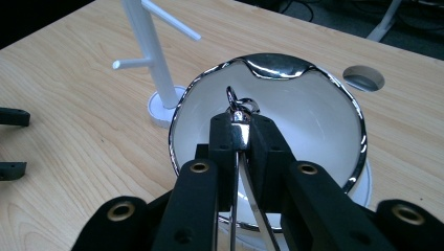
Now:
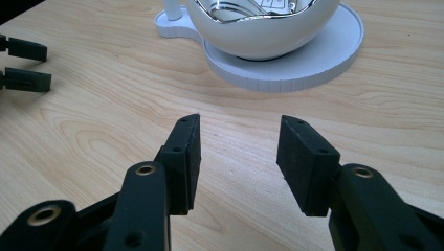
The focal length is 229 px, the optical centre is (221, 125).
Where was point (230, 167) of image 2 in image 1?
out of view
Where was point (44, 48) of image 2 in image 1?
[27, 116]
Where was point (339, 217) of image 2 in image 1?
on the gripper
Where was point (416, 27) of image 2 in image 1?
[430, 188]
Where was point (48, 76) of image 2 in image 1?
[22, 166]
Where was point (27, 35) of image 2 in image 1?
[17, 77]
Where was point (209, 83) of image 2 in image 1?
hidden
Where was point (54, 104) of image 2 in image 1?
[25, 199]
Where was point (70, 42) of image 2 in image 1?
[58, 102]
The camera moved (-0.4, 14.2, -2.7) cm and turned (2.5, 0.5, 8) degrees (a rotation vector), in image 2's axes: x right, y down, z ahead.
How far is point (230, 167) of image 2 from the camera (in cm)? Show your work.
In image 1: out of view, so can't triangulate
Estimated depth ≈ 17.3 cm
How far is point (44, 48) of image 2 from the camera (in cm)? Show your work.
In image 1: (27, 116)
Lens distortion: small
Without the rotation = (27, 116) rotated by (-2.5, -0.5, -8) degrees = (25, 153)
Parallax in y = 153 - 48 = 105 px
Pixels from centre = 153 - 125 = 28 px
Depth = (focal length · move down - pixels from centre · move ahead) / parallax = (229 · 14.2 - 28 · (-2.7)) / 105 = (3251.8 - (-75.6)) / 105 = 3327.4 / 105 = 31.7 cm
